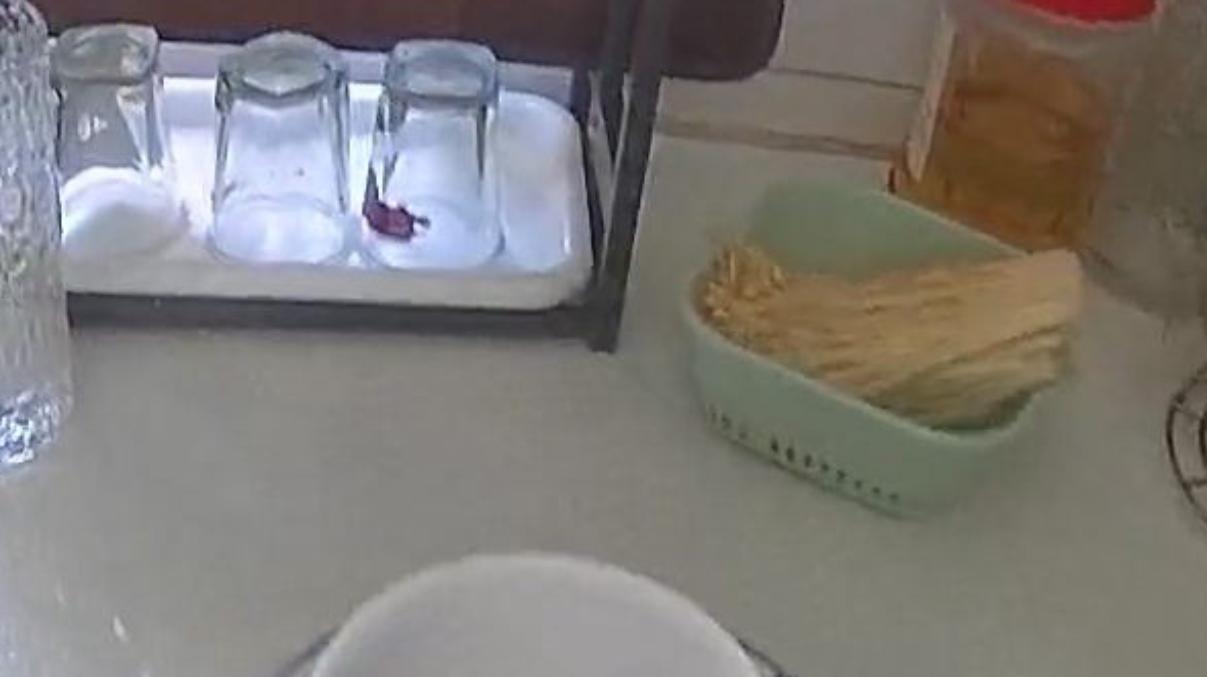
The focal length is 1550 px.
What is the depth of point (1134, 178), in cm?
70.3
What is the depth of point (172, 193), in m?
0.599
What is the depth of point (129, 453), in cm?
51.8
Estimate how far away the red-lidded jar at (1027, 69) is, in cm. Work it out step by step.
Actual size ≈ 8.7 cm
Endpoints: (934, 40), (1124, 99)
Apparent size = sqrt((1124 - 934)^2 + (99 - 40)^2) = 199 px
Distance from the camera = focal length * actual size / apparent size = 1550 * 8.7 / 199 = 67.8 cm
